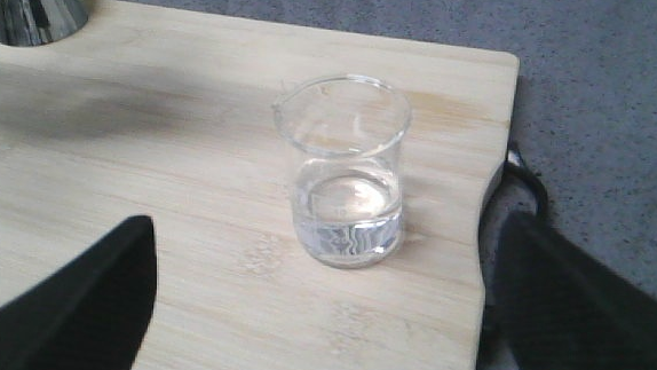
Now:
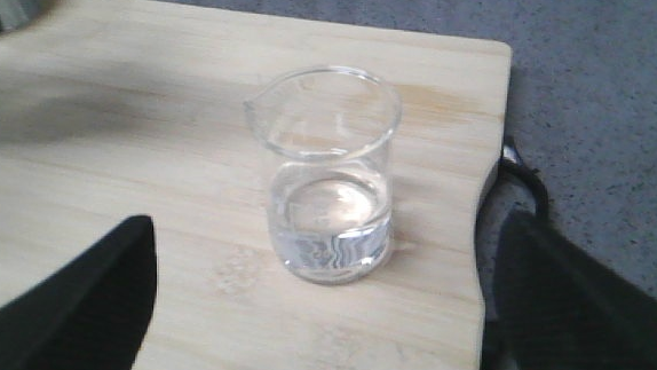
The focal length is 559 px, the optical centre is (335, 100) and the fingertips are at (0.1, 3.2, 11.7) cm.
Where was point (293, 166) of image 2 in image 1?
[315, 163]
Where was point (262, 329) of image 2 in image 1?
[287, 304]
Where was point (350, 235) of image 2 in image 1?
[365, 226]
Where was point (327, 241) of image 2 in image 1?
[345, 230]
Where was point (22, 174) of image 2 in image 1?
[70, 166]
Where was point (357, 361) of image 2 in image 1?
[370, 334]
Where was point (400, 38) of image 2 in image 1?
[413, 48]
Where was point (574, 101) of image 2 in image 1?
[577, 110]
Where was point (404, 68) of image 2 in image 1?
[416, 76]
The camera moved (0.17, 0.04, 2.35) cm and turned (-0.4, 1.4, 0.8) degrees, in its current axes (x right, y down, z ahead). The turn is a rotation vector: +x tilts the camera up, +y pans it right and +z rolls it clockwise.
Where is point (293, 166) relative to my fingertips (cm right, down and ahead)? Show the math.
In image 1: (315, 163)
Lens distortion: small
With the camera's turn undone = (315, 163) rotated by (0.4, -1.4, -0.8) degrees = (302, 159)
Shift in x = 302 - 293 = 9 px, too small to triangulate
Depth by eye ~ 18.2 cm
Right of the camera = (x - centre x) * depth / focal length = (293 - 335) * 18.2 / 559 = -1.4 cm
Down from the camera = (y - centre y) * depth / focal length = (166 - 100) * 18.2 / 559 = 2.1 cm
From the fingertips = (right, down, depth) - fingertips = (-1.4, 2.1, 18.2) - (0.1, 3.2, 11.7) = (-1.5, -1.1, 6.5) cm
Between the fingers? no
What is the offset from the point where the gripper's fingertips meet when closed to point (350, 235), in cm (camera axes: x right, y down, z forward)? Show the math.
In image 1: (365, 226)
Lens distortion: small, but the point shifts too little to triangulate reliably
Depth by eye ~ 19.1 cm
Right of the camera = (x - centre x) * depth / focal length = (350 - 335) * 19.1 / 559 = 0.5 cm
Down from the camera = (y - centre y) * depth / focal length = (235 - 100) * 19.1 / 559 = 4.6 cm
From the fingertips = (right, down, depth) - fingertips = (0.5, 4.6, 19.1) - (0.1, 3.2, 11.7) = (0.4, 1.4, 7.4) cm
Between the fingers? no
